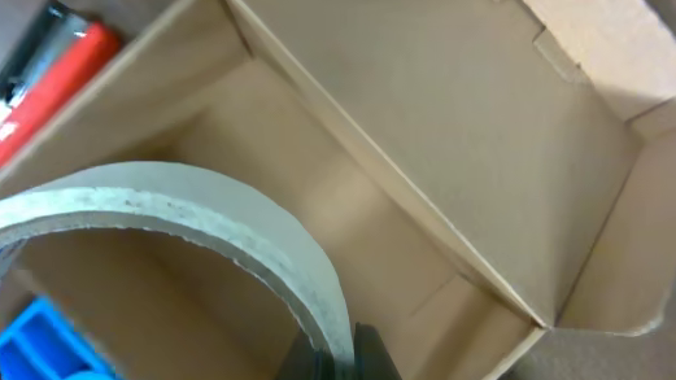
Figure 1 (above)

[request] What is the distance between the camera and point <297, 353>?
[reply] 0.077 metres
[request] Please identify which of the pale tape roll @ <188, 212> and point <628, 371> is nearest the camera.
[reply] the pale tape roll @ <188, 212>
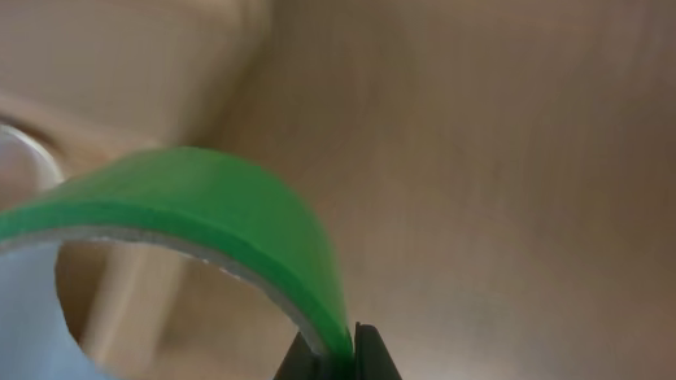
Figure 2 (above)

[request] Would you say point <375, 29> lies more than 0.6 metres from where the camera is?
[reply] no
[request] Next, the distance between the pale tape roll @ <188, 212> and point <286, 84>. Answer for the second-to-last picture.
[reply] 0.194 metres
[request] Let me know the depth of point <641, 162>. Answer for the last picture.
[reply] 0.358 metres
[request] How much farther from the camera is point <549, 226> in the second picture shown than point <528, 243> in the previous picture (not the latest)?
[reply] 0.179 metres
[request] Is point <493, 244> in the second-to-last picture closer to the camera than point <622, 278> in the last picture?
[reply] yes
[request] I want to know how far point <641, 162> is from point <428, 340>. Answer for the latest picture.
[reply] 0.240 metres
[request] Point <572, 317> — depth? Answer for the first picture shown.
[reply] 0.158 metres
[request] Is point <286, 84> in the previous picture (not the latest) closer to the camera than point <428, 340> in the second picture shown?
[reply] yes
